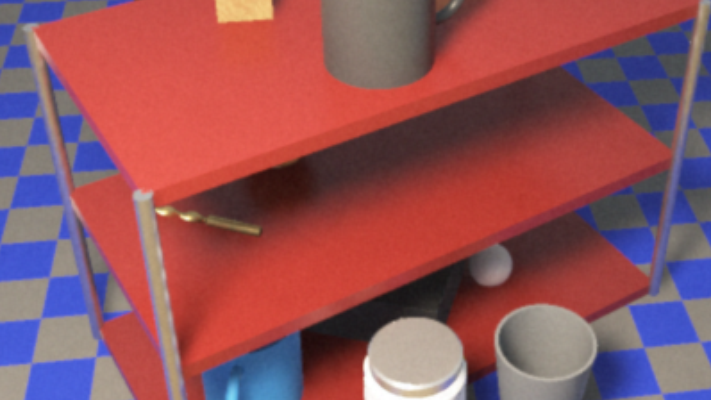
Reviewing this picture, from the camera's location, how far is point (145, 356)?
3.475 ft

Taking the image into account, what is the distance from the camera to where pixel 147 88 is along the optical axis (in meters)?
0.814

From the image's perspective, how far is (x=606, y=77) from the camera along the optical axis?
55.93 inches

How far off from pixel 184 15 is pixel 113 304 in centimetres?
35.9

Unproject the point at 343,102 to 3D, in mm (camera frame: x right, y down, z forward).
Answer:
(-8, -70, 794)

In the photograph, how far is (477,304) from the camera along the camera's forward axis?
1.093 meters

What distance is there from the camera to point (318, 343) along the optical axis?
1062 mm

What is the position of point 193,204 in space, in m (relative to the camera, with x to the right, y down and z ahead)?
(-0.136, 0.003, 0.968)

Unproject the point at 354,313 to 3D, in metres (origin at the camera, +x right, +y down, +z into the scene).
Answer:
(0.000, 0.104, 1.040)

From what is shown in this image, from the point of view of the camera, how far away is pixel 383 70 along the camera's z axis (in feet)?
2.608

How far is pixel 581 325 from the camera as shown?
93.5 cm

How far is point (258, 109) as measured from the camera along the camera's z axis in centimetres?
79.0

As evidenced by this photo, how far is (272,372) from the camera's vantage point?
949mm

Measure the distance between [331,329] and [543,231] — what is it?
262 millimetres
